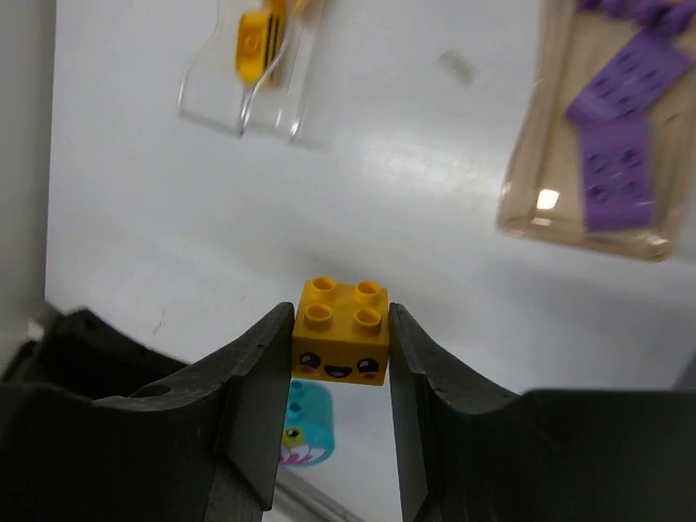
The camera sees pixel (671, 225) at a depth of 25 cm.
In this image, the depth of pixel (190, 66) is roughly 43 cm.
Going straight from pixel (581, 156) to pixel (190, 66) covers 38 cm.
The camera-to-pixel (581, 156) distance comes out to 23 cm.
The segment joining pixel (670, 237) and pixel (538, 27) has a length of 15 cm.
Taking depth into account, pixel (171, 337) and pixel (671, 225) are 48 cm apart.
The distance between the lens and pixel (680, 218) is 24 cm.
